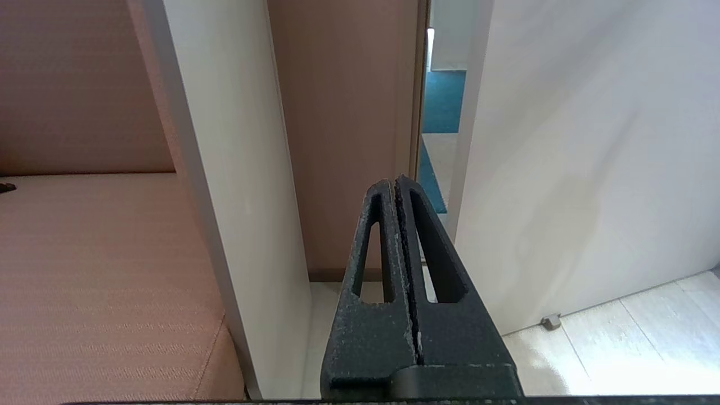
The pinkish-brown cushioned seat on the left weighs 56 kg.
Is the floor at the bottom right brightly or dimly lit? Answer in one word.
Brightly
Depth check: is point (337, 180) in front of point (638, 139) from the camera's point of view?
no
What is the Euclidean distance between the cushioned bench located at (95, 270) and point (337, 180)?
approx. 53.6 centimetres
does point (586, 90) sit further than 100 centimetres away from the lens
no
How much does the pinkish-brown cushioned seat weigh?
The pinkish-brown cushioned seat weighs 56 kg.
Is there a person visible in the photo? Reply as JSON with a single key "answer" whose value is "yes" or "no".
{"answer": "no"}
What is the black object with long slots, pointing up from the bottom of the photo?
It is the robot's or hand-held tool's gripper, with its two fingers together.
Quick one: depth of the cushioned bench located at (95, 270)?
approx. 53.8 centimetres
